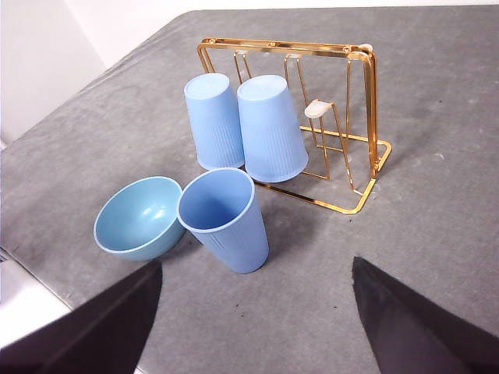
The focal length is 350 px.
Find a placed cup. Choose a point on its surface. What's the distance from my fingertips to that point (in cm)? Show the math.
Where the fingertips would meet: at (258, 270), depth ~ 12.3 cm
Placed cup: at (217, 208), depth ~ 40.1 cm
Ahead = object depth - fingertip depth = 40.1 - 12.3 = 27.8 cm
Right of the fingertips ~ -4.5 cm
Down from the fingertips ~ -0.4 cm
Total distance = sqrt(ahead**2 + right**2 + down**2) = sqrt(27.8**2 + (-4.5)**2 + (-0.4)**2) = 28.2 cm
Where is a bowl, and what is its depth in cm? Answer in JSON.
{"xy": [137, 226], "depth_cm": 48.9}
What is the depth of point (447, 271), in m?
0.345
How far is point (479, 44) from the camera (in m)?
0.563
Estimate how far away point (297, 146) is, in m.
0.418
